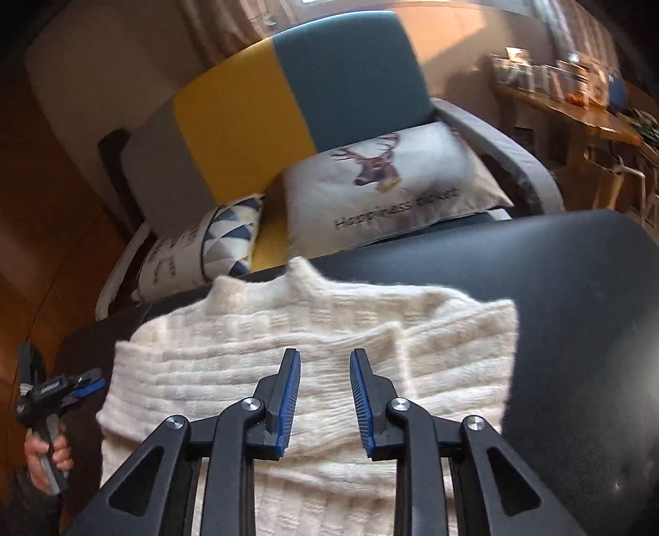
What's the spatial distance between pixel (360, 109) and pixel (354, 292) (mm)? Digits only.
602
For this image, is pixel (498, 293) less than 82 mm away from the camera? True or false?
False
How far from the camera would you say pixel (353, 224) is (mm)? Digits only.
522
Find the depth of pixel (461, 217). Measure in mm. Digits only.
484
please estimate depth for pixel (360, 109)
Measure in mm. Digits only.
564
What depth would a depth sensor at the camera report for pixel (304, 142) (mm)? Digits only.
639
For this photo, is pixel (162, 228) or pixel (354, 292) closer to the camera?
pixel (354, 292)
